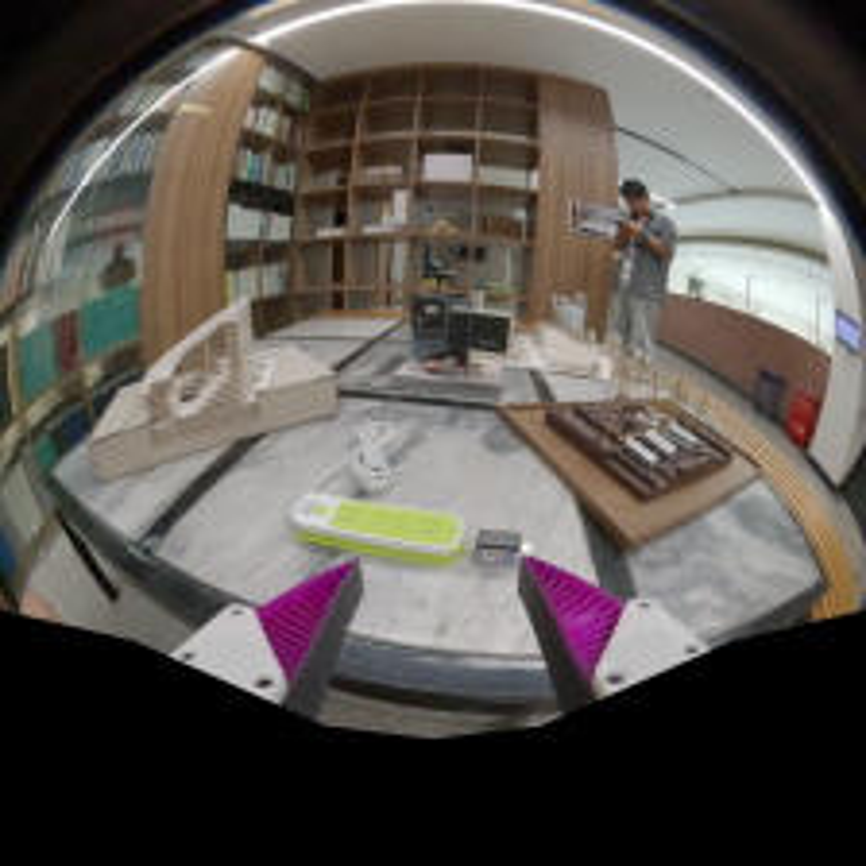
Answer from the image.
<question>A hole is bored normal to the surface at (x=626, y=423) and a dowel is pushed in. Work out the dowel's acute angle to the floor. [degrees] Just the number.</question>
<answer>89</answer>
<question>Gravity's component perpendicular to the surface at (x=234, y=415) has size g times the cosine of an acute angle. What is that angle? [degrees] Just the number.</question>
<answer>89</answer>
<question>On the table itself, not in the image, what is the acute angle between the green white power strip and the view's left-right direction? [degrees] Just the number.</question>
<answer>8</answer>
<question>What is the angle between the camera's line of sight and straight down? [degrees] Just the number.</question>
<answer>62</answer>
